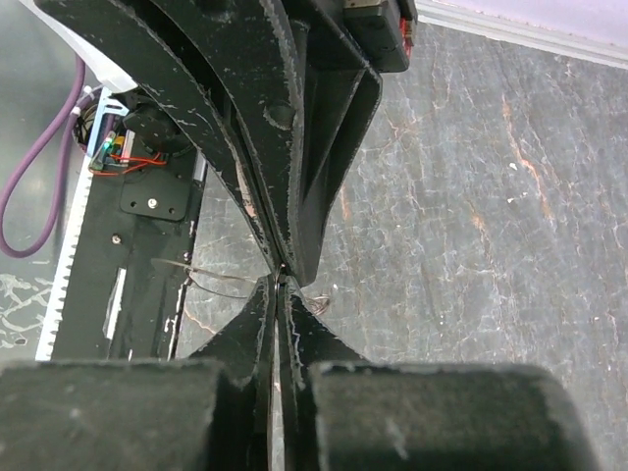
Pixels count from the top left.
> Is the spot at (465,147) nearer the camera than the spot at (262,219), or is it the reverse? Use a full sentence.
Depth-wise, of the spot at (465,147) and the spot at (262,219), the nearer is the spot at (262,219).
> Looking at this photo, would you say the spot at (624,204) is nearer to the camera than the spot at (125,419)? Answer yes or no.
No.
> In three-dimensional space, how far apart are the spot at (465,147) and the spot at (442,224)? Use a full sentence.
The spot at (465,147) and the spot at (442,224) sit about 10.9 cm from each other.
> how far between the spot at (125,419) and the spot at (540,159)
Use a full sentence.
Measured in 3D, the distance from the spot at (125,419) to the spot at (540,159) is 63.6 cm.
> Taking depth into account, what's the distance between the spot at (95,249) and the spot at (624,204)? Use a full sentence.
From the spot at (95,249) to the spot at (624,204) it is 66.1 cm.
